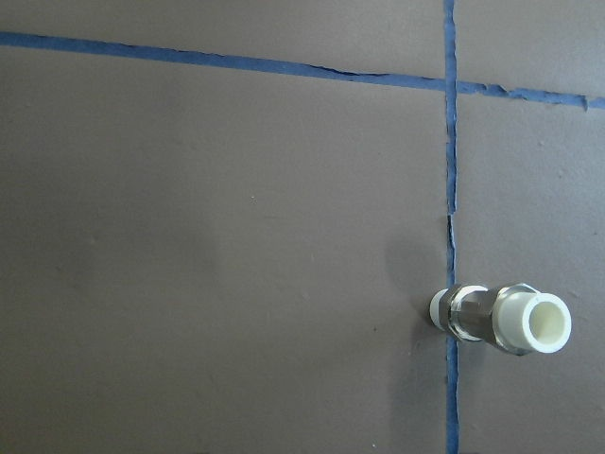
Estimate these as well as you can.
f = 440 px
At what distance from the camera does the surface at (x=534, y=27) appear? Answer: 14.8 inches
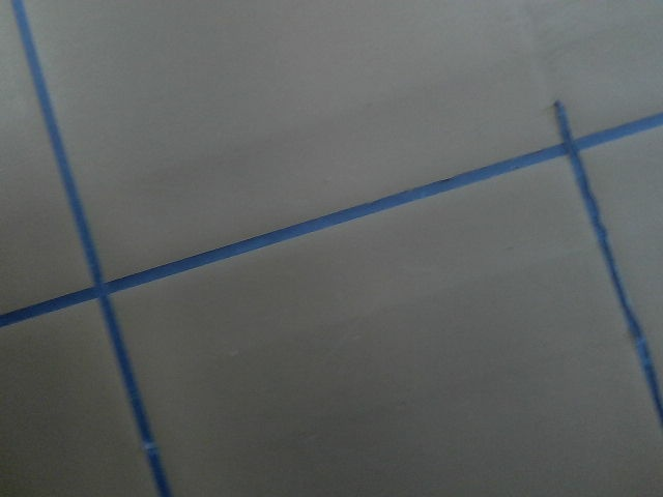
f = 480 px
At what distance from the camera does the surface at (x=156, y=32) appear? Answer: 15.8 inches
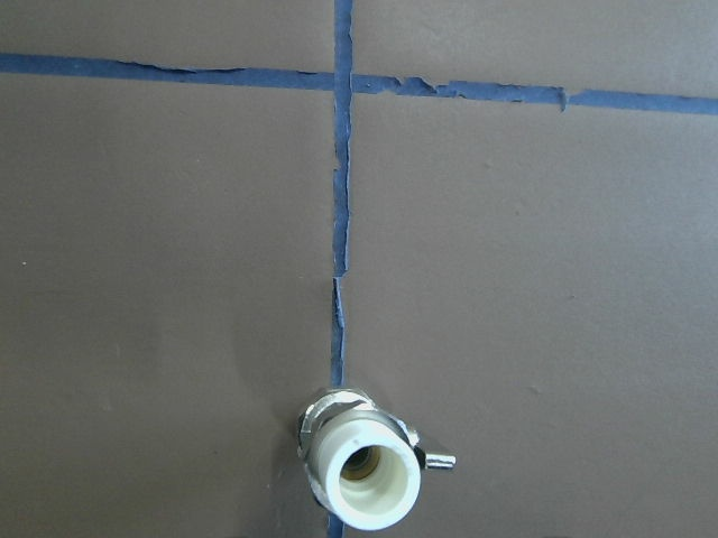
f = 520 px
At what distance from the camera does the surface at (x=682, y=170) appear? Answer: 12.0 inches
